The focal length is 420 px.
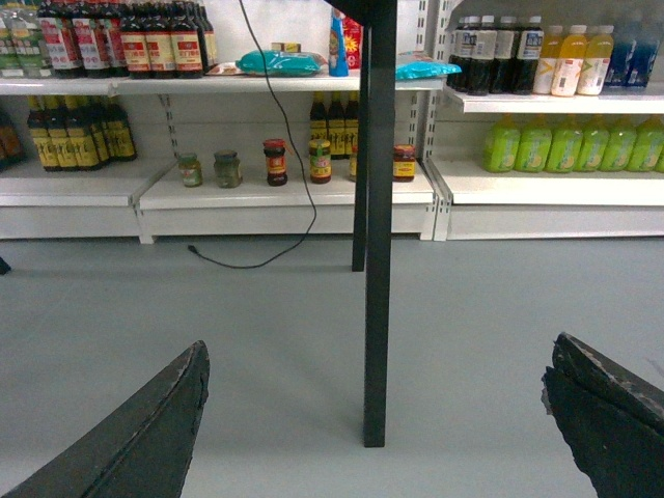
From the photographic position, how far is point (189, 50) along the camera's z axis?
1.14 metres

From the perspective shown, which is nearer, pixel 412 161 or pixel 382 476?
pixel 382 476

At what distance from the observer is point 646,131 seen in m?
1.37

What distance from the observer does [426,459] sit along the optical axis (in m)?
0.71

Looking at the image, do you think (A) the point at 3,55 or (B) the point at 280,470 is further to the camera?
(A) the point at 3,55

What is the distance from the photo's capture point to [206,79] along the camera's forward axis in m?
1.17

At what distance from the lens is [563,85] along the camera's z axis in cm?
121.3

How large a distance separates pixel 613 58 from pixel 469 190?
2.141 feet

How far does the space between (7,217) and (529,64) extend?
1.68 meters

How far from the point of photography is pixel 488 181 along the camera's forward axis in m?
1.35

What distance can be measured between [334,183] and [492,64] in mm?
596

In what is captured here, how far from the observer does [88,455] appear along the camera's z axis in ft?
0.21

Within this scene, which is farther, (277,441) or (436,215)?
(436,215)

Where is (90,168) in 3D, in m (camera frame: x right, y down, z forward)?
(-0.877, -0.307, 1.448)

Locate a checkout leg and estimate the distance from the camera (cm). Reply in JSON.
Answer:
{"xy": [380, 206], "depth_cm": 62.0}

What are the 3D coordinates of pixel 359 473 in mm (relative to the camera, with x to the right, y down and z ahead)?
(33, 368, 693)

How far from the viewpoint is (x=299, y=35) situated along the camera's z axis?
139.9 cm

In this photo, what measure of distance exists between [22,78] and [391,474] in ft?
4.71
